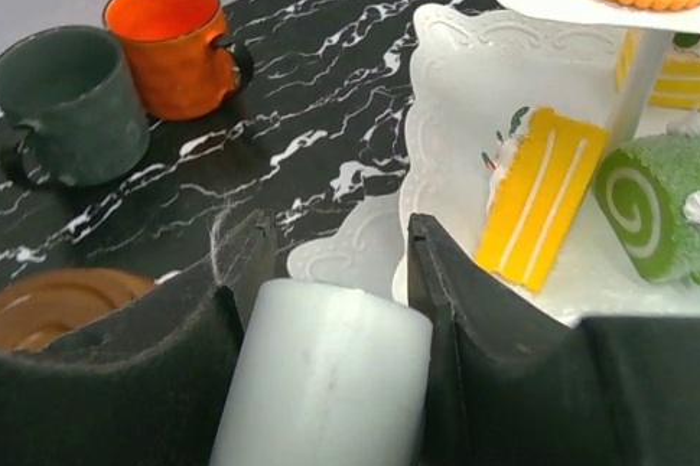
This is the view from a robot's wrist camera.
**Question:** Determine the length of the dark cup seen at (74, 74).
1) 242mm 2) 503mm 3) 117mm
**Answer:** 3) 117mm

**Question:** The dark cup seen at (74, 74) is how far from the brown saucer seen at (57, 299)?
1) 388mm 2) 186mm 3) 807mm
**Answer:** 2) 186mm

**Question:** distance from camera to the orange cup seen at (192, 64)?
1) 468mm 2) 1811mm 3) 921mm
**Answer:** 1) 468mm

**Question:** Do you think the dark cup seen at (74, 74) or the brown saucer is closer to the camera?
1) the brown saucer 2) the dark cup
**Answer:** 1) the brown saucer

